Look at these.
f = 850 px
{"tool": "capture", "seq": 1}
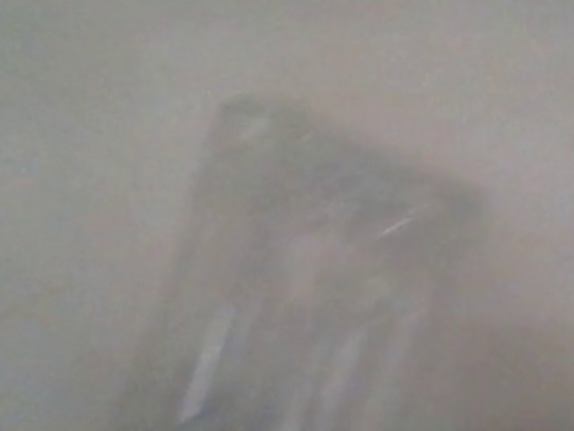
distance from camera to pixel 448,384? 0.219 metres
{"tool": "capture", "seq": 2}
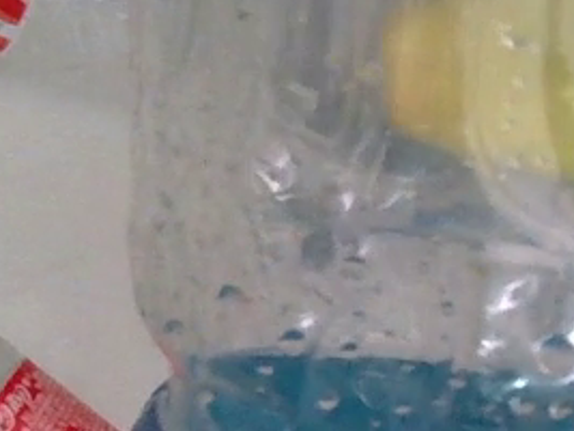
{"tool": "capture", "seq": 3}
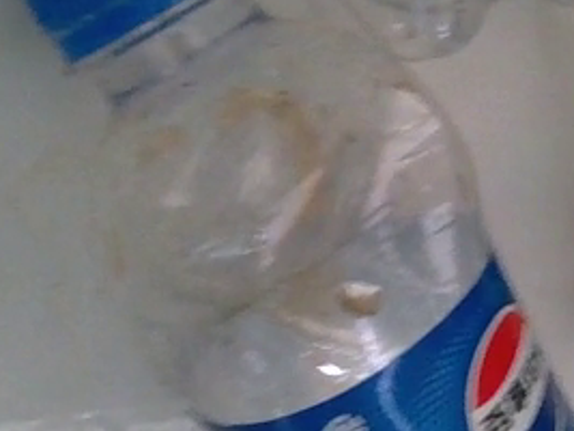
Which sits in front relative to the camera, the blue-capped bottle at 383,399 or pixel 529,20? The blue-capped bottle at 383,399
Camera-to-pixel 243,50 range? 0.122 metres
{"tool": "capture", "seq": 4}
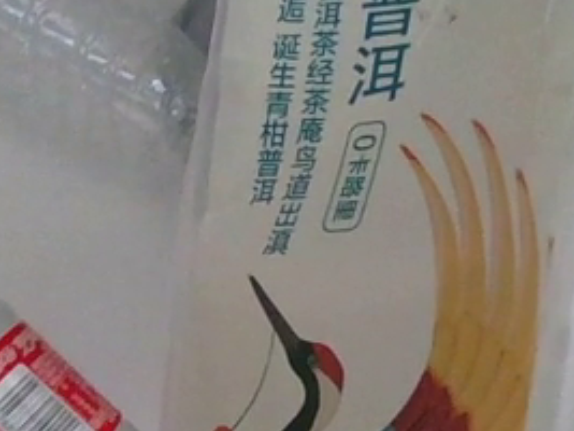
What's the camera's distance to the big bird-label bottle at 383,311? 0.074 metres
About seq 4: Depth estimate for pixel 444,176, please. 0.076 metres
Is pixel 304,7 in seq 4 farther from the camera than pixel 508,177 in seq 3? Nope
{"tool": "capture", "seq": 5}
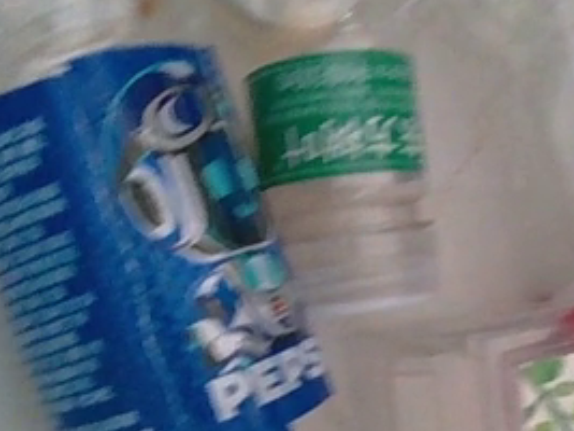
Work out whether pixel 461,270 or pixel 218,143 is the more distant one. Pixel 461,270
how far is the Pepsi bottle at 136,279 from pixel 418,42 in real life 0.134 metres
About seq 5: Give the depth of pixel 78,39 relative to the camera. 0.161 metres
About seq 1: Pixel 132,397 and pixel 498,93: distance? 0.127 metres
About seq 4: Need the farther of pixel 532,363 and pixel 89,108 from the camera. Pixel 89,108
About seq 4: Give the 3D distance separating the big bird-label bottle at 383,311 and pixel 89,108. 0.342 metres
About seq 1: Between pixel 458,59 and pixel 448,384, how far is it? 0.085 metres
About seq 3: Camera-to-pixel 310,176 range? 0.115 metres
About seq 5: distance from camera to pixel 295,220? 0.192 metres
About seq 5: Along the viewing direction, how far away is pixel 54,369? 0.161 metres
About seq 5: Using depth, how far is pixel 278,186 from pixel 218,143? 0.026 metres
